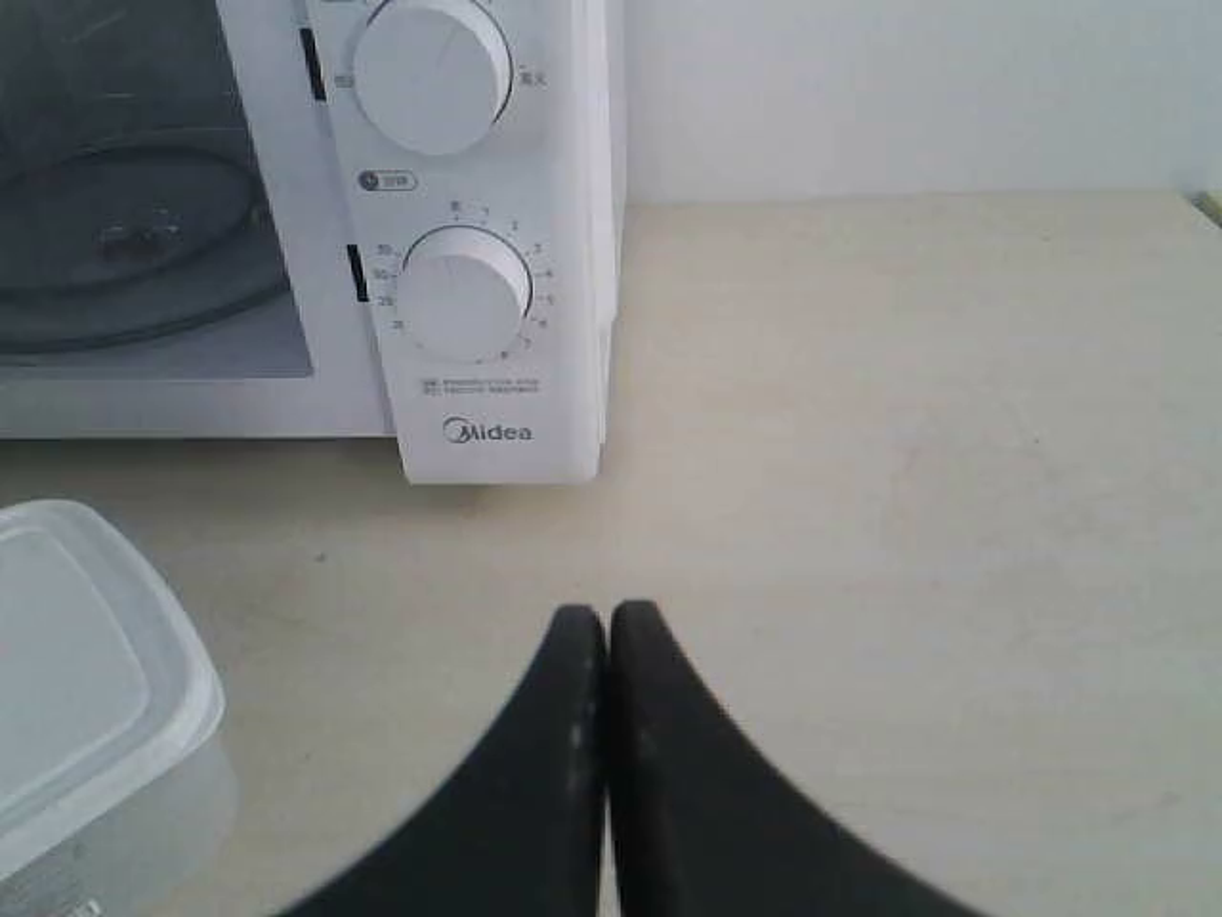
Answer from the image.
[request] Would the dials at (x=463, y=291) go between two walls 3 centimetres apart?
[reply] no
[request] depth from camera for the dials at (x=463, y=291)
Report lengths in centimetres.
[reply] approx. 32.7 centimetres
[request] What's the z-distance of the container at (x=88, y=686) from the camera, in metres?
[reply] approx. 0.264 metres
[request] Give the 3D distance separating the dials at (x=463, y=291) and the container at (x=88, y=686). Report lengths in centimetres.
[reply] approx. 16.4 centimetres
